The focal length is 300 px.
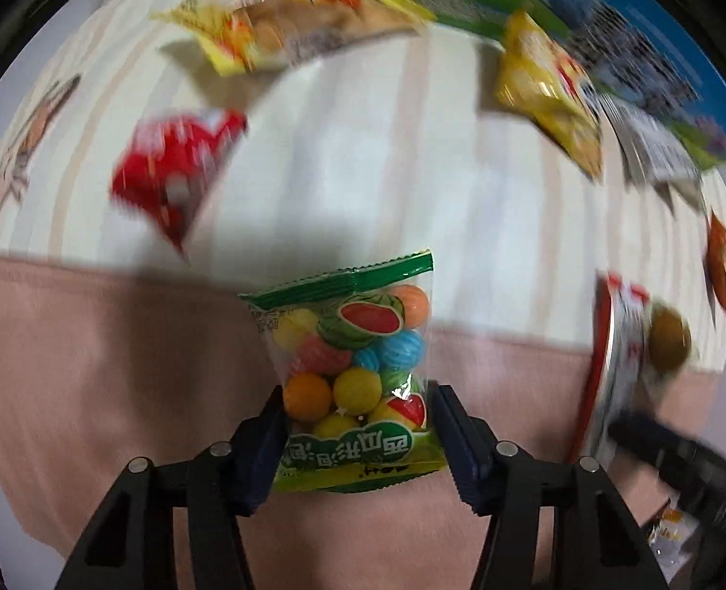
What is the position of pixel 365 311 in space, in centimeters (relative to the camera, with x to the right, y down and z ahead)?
(0.1, 0.5, 9.5)

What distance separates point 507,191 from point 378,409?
0.10 metres

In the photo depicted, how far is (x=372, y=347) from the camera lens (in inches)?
3.70

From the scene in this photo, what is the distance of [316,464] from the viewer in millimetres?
90

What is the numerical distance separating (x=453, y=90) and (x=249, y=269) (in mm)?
121

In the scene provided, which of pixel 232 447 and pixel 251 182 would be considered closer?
pixel 232 447

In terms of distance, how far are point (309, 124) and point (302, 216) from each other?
42 mm

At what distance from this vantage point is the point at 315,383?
0.302ft

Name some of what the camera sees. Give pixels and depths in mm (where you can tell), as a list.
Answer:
- red pouch (175, 172)
- candy bag (349, 371): 93 mm

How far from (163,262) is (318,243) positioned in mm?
65

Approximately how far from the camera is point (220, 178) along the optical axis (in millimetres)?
102

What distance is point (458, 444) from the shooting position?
7.8 centimetres

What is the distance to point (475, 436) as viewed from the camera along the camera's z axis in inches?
3.02

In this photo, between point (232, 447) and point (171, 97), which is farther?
point (171, 97)

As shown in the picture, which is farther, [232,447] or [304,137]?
[304,137]

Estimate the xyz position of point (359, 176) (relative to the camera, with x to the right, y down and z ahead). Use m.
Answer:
(-0.001, -0.045, 0.105)

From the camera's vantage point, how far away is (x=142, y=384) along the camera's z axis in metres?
0.10

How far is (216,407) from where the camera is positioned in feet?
0.32
